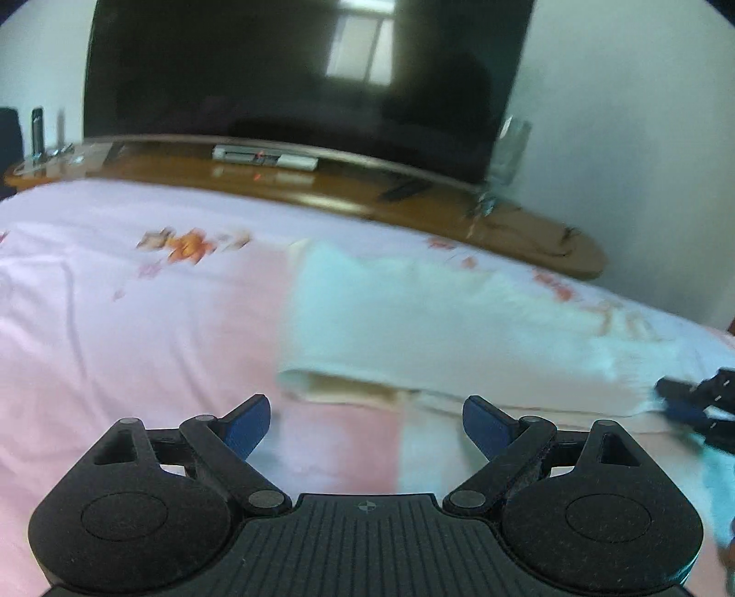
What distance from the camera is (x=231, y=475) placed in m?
0.07

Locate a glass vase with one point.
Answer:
(506,156)

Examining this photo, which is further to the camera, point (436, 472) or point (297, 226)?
point (297, 226)

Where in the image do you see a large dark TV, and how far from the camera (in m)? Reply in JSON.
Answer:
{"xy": [299, 78], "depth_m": 0.612}

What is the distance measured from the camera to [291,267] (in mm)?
254

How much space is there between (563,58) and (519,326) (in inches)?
38.76

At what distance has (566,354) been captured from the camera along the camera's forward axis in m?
0.24

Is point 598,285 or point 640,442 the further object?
point 598,285

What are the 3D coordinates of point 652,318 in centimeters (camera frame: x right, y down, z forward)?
(40.5, 0.0, 37.1)

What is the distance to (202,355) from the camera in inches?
6.59

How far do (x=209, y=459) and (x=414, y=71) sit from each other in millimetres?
767

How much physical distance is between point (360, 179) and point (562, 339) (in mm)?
630

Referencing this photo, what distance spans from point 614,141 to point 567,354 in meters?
1.03

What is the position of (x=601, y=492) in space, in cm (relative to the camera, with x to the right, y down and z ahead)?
(4.9, 3.7, 5.3)

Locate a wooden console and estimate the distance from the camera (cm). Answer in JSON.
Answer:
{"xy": [322, 184], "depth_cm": 71.3}

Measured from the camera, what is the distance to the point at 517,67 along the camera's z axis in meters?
0.54

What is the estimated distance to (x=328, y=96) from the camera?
2.085 ft

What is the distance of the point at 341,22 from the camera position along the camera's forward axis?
52.7 centimetres

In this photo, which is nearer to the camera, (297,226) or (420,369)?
(420,369)

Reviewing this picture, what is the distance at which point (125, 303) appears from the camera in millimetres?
179

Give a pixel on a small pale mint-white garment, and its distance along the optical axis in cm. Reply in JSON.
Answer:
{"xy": [437, 322], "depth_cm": 23.5}

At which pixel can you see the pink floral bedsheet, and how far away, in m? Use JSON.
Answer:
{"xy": [115, 322], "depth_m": 0.165}
